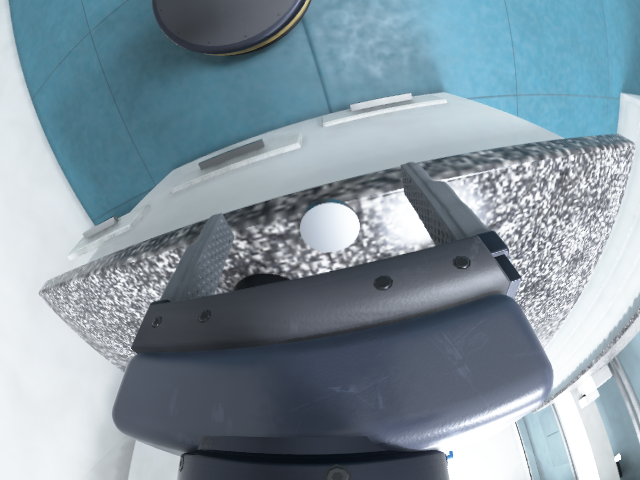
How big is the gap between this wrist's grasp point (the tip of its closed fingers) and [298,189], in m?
0.352

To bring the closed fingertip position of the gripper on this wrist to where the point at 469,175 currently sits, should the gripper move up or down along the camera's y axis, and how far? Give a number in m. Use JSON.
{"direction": "up", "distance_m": 0.056}

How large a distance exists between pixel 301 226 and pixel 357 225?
0.066 m

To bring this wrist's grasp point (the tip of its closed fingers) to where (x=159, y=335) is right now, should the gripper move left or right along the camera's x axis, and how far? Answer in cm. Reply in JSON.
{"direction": "left", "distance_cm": 4.4}

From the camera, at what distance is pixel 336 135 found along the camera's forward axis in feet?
2.404

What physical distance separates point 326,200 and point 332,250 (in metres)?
0.068

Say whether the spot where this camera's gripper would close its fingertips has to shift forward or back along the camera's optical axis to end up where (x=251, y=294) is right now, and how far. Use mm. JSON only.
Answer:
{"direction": "back", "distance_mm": 83}

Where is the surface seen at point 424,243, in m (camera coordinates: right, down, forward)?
(0.142, 0.005, 0.339)

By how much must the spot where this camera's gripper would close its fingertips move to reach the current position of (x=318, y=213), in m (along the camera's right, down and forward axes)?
(0.004, -0.007, 0.141)

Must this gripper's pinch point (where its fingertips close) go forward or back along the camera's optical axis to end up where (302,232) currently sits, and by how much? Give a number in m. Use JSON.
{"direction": "forward", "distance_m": 0.156}

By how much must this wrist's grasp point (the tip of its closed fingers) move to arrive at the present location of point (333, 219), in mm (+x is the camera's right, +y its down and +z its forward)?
(21, -1, 147)

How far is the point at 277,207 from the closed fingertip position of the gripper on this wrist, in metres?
0.179

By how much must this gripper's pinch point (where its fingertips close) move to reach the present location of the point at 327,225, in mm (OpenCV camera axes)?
(14, 6, 151)

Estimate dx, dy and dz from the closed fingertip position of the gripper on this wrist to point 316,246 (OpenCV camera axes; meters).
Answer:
(0.001, 0.031, 0.170)

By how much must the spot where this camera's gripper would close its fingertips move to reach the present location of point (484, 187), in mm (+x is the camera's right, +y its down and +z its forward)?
(216, -45, 133)

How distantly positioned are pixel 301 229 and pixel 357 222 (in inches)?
2.60

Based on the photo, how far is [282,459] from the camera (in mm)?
30

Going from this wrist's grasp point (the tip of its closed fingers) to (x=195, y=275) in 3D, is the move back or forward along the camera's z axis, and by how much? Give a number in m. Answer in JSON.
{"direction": "back", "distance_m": 0.040}

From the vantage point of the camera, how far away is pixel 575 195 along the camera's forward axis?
289 millimetres

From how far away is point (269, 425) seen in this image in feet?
0.131
